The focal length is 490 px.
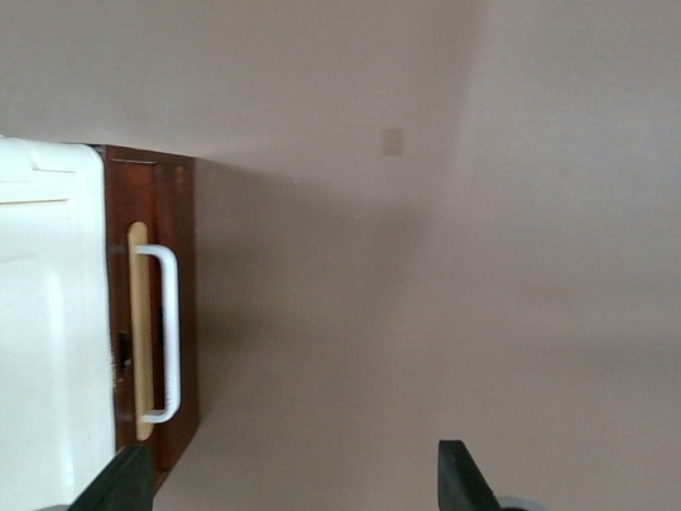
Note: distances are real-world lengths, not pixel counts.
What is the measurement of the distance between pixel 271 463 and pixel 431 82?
20.15 inches

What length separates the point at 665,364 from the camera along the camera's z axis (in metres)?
0.591

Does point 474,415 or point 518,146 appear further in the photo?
point 474,415

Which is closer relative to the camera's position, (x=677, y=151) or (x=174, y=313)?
(x=174, y=313)

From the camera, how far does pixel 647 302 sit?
580 mm

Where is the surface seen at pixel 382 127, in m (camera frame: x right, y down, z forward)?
(0.047, -0.145, 0.562)

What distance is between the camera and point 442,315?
0.594 metres

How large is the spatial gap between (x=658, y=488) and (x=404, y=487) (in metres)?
0.317

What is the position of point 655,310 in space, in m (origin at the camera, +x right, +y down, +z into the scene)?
(0.370, 0.065, 0.581)

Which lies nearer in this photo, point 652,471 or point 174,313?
point 174,313

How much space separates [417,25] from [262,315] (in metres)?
0.377

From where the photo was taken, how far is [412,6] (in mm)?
541

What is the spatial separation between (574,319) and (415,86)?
33.0 cm

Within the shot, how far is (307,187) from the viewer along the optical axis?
577 mm

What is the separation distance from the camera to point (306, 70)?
0.556 m

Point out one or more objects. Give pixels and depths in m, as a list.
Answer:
- handle (166, 332): 0.440 m
- small pale tag (394, 142): 0.564 m

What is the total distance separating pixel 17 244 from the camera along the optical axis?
11.26 inches

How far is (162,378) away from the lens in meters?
0.479
